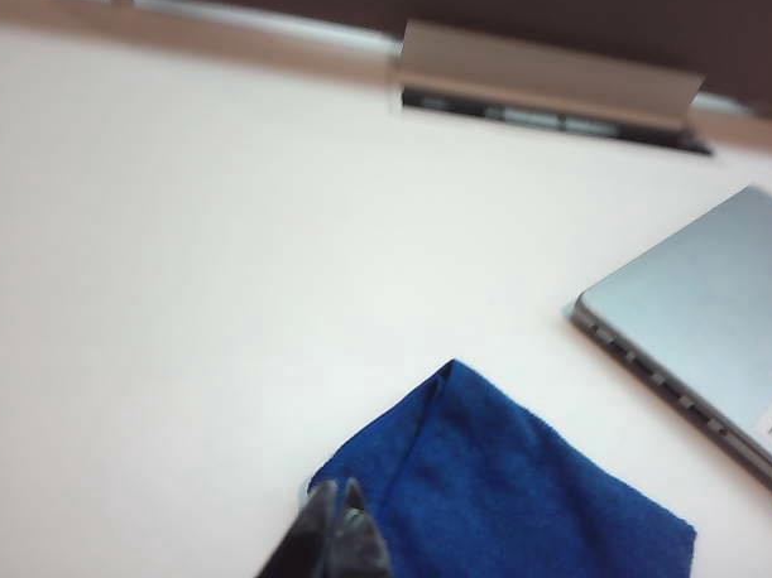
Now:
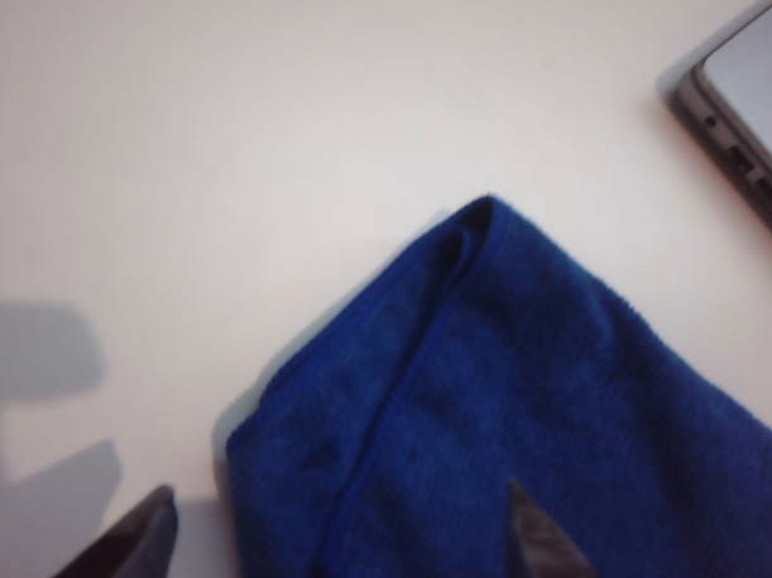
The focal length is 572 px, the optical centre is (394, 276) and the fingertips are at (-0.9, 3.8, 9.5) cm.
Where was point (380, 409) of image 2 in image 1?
[395, 478]
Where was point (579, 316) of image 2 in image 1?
[512, 425]
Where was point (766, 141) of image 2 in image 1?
[631, 335]
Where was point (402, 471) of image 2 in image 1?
[408, 510]
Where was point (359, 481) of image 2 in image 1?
[384, 514]
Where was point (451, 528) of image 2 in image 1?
[439, 542]
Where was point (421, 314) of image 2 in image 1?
[417, 428]
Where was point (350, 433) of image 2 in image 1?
[378, 488]
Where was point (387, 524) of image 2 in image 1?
[400, 538]
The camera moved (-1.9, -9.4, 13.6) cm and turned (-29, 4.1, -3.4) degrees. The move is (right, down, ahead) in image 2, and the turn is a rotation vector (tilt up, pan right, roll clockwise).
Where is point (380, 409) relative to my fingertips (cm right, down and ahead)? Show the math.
In image 1: (395, 478)
Lens distortion: small
Corrected for the turn = (395, 478) rotated by (29, -4.1, 3.4) degrees = (351, 178)
Disparity in y = 178 - 409 = -231 px
Pixels from centre = 178 - 276 = -98 px
Depth = (focal length · move down - pixels from centre · move ahead) / disparity = (572 · (-9.4) - (-98) · 13.6) / (-231) = (-5376.8 - (-1332.8)) / (-231) = -4044 / (-231) = 17.5 cm
Right of the camera = (x - centre x) · depth / focal length = (380 - 394) · 17.5 / 572 = -0.4 cm
Down from the camera = (y - centre y) · depth / focal length = (409 - 276) · 17.5 / 572 = 4.1 cm
Offset = (right, down, depth) - fingertips = (-0.4, 4.1, 17.5) - (-0.9, 3.8, 9.5) = (0.5, 0.3, 8.0) cm
Would closing now pinch that exact spot? no
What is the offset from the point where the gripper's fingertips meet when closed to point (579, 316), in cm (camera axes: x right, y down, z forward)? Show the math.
In image 1: (512, 425)
Lens distortion: small
Corrected for the turn = (512, 425) rotated by (29, -4.1, 3.4) degrees = (469, 135)
Disparity in y = 135 - 316 = -181 px
Pixels from centre = 135 - 276 = -141 px
Depth = (focal length · move down - pixels from centre · move ahead) / disparity = (572 · (-9.4) - (-141) · 13.6) / (-181) = (-5376.8 - (-1917.6)) / (-181) = -3459.2 / (-181) = 19.1 cm
Right of the camera = (x - centre x) · depth / focal length = (579 - 394) · 19.1 / 572 = 6.2 cm
Down from the camera = (y - centre y) · depth / focal length = (316 - 276) · 19.1 / 572 = 1.3 cm
Offset = (right, down, depth) - fingertips = (6.2, 1.3, 19.1) - (-0.9, 3.8, 9.5) = (7.1, -2.5, 9.6) cm
Would closing now pinch that exact spot? no
